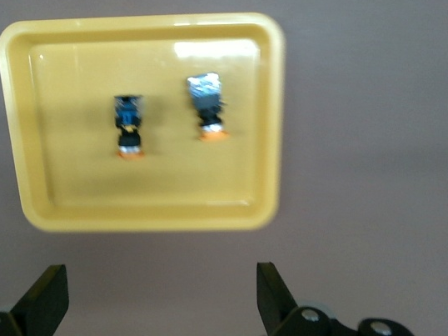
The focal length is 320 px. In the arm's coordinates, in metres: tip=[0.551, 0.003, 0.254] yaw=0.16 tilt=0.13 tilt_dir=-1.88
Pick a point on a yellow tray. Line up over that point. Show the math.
Yellow tray: pixel (66, 67)
Going straight down, the gripper lands at: (185, 149)
Error right in the picture ≈ -0.147 m
Error up in the picture ≈ 0.107 m
Picture right, in the arm's axes = (cos(yaw), sin(yaw)) = (cos(0.16), sin(0.16)) = (0.987, 0.159)
Picture up, in the arm's axes = (-sin(yaw), cos(yaw)) = (-0.159, 0.987)
Move = error right × picture right + error up × picture up = -0.147 × (0.987, 0.159) + 0.107 × (-0.159, 0.987) = (-0.162, 0.082) m
Goal = tip + move = (0.551, 0.003) + (-0.162, 0.082) = (0.389, 0.085) m
Distance to move = √((-0.162)² + 0.082²) = 0.182 m
Lined up before moving (within 0.02 m)? 0.182 ≥ 0.02, so no
